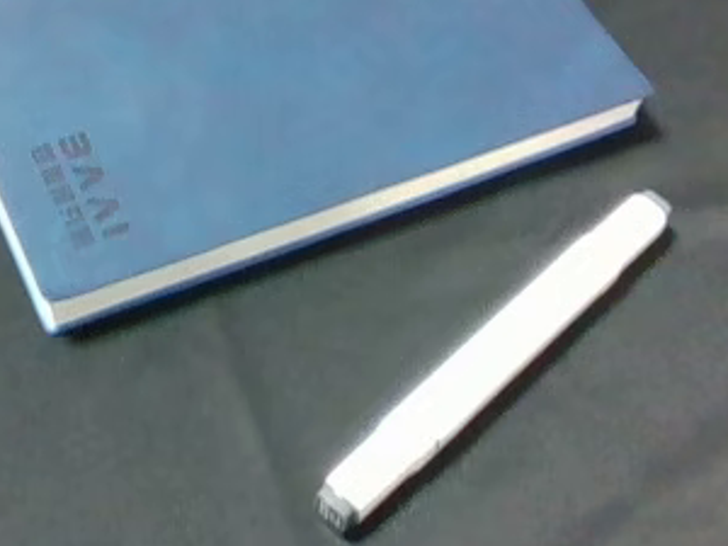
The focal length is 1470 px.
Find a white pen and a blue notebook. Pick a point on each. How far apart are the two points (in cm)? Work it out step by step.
White pen: pixel (510, 340), depth ≈ 42.9 cm
Blue notebook: pixel (214, 69), depth ≈ 46.6 cm
Difference in the image plane ≈ 12.0 cm
Depth difference = 46.6 - 42.9 = 3.7 cm
Total distance = √(difference in the image plane² + depth difference²) = √(12.0² + 3.7²) = 12.6 cm
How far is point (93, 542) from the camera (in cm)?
39.4
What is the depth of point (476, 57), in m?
0.475
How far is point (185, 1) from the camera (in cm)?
48.3
